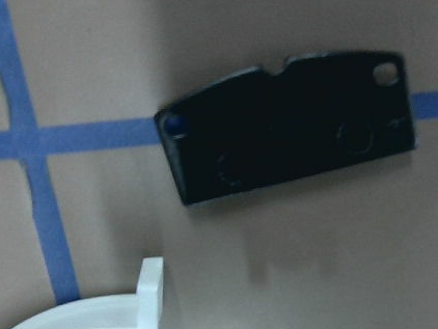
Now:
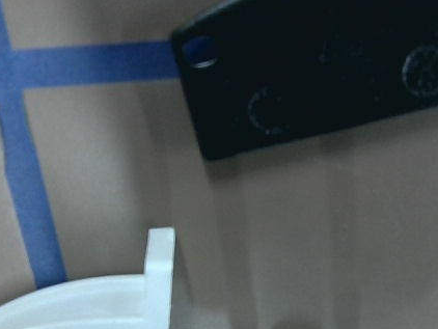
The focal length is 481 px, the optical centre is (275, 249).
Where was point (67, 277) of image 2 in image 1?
[80, 296]
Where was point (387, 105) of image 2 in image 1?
[326, 162]
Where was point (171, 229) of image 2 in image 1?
[160, 259]
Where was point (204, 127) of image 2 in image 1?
[183, 181]
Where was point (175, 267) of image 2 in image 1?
[164, 287]
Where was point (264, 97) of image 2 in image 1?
[228, 158]
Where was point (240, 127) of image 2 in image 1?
[210, 181]
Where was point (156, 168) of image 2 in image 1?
[148, 211]
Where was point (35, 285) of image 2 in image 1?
[55, 302]
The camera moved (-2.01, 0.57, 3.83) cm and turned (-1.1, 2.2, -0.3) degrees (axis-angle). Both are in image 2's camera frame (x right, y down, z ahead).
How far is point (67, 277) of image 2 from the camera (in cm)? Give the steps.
Match in image 1: (80, 296)
Lens distortion: small
With the camera's turn undone = (80, 296) rotated by (1.1, -2.2, 0.3) degrees = (58, 286)
Disparity in x = 58 - 67 = -9 px, too small to triangulate
Depth by eye ~ 15.3 cm
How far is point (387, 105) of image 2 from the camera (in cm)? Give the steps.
Match in image 1: (326, 162)
Lens distortion: small
With the camera's turn undone = (326, 162) rotated by (1.1, -2.2, 0.3) degrees = (308, 153)
Disparity in x = 308 - 387 = -79 px
Pixels from centre = 308 - 275 = 33 px
Depth = (focal length * move right - pixels from centre * move ahead) / disparity = (481 * (-2.01) - 33 * 3.83) / (-79) = (-966.81 - 126.39) / (-79) = -1093.2 / (-79) = 13.8 cm
